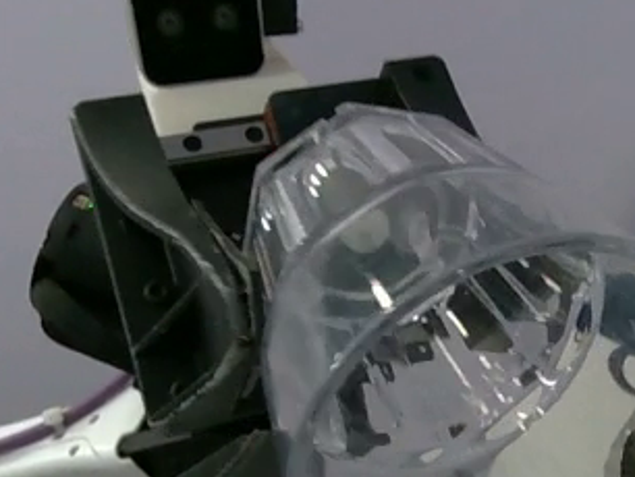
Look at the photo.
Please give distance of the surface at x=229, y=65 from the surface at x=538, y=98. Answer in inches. 20.5
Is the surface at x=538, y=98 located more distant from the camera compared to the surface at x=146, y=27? yes
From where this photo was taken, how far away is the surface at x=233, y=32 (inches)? 11.3
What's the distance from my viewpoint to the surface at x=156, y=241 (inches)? 9.3
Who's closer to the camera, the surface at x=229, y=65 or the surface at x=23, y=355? surface at x=229, y=65
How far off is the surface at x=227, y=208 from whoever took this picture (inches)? 10.3
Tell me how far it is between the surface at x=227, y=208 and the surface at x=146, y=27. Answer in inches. 2.6
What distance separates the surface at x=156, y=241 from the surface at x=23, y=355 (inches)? 23.9
